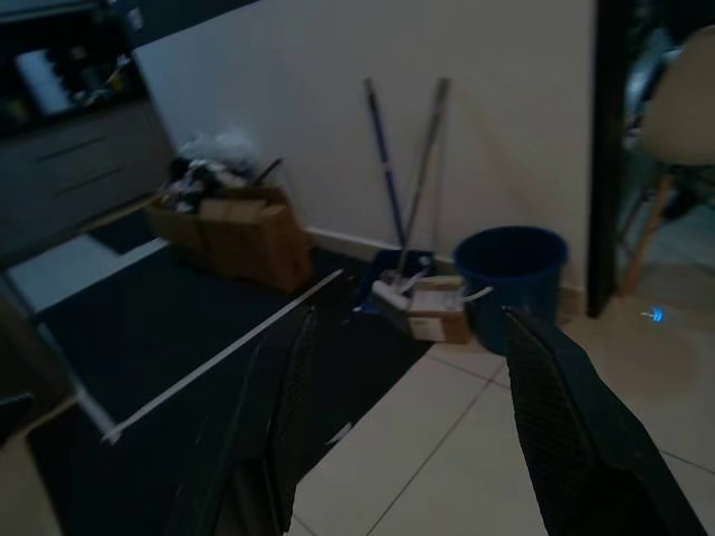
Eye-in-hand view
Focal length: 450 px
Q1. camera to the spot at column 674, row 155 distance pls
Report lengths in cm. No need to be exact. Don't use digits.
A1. One hundred three centimetres

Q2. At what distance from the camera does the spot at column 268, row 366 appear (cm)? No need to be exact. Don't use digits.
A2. Eight centimetres

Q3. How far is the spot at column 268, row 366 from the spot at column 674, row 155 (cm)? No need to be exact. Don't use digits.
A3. One hundred twenty-three centimetres

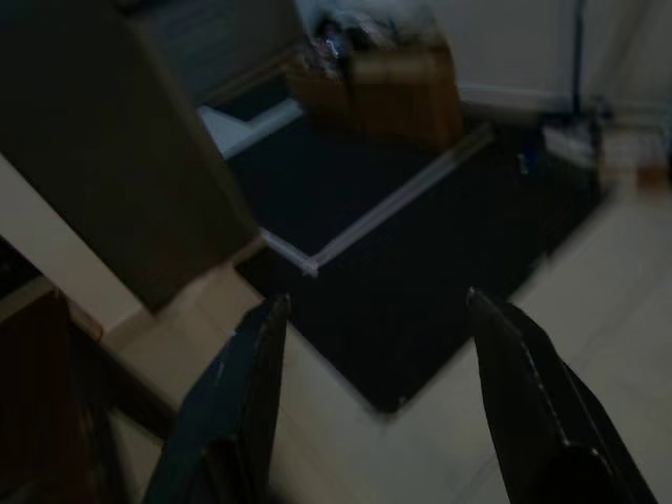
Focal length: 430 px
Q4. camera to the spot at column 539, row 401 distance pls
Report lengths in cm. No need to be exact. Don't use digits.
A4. Seven centimetres

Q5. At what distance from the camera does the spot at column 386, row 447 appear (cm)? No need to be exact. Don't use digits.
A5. Eighty-nine centimetres

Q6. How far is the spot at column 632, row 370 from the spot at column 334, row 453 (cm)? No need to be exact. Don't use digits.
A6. Sixty-three centimetres

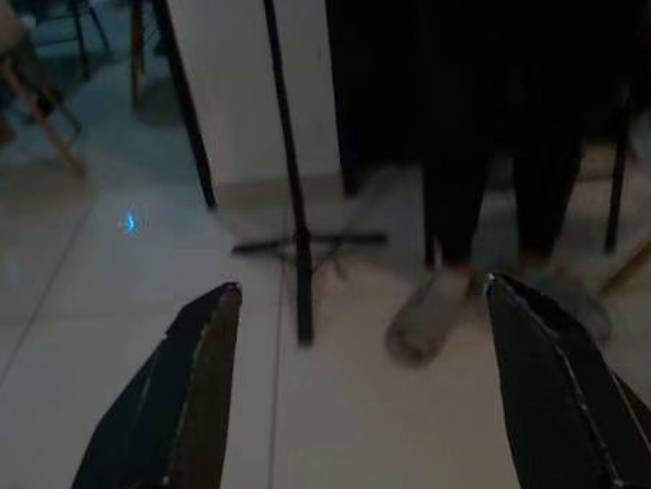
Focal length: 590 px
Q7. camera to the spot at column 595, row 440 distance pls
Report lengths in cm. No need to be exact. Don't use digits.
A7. Seven centimetres

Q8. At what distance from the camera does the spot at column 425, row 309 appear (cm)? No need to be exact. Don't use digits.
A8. One hundred ten centimetres

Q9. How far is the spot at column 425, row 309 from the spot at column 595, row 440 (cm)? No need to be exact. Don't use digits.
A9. One hundred four centimetres

